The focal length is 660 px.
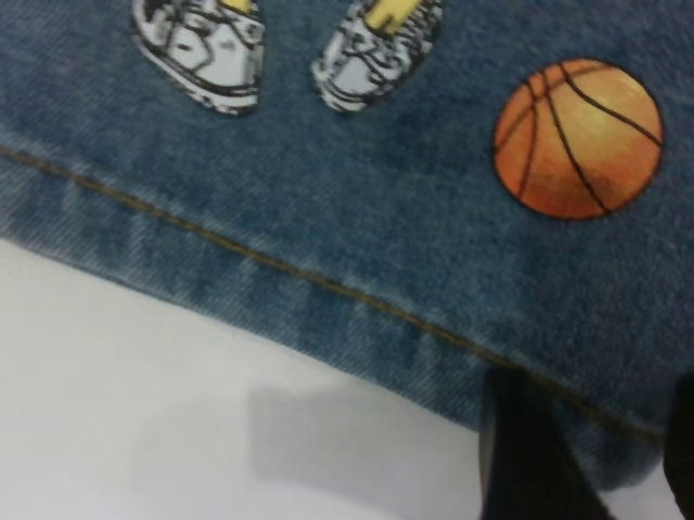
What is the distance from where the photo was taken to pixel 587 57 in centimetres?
11.6

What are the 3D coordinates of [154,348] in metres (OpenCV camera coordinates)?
(-0.043, 0.018, 0.145)

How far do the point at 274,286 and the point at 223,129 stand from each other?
0.032 meters

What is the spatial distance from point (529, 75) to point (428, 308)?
4.7cm

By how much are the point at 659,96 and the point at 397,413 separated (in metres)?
0.079

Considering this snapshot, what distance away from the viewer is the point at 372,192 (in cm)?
12.7

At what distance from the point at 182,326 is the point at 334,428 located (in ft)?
0.130

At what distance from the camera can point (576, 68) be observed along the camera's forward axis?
116 mm

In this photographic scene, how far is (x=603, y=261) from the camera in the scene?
0.410 ft

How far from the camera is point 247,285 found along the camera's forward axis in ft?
0.437

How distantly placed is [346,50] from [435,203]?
32 mm

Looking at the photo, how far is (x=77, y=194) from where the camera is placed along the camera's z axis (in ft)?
0.428

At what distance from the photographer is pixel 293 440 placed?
148 millimetres

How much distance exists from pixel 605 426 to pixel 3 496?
14.0 cm

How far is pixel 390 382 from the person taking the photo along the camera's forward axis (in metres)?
0.135

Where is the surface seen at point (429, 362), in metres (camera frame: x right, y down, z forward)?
(0.015, 0.019, 0.133)

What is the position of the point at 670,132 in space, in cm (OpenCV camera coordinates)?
(5.5, -2.4, 11.7)

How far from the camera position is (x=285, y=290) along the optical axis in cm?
13.3
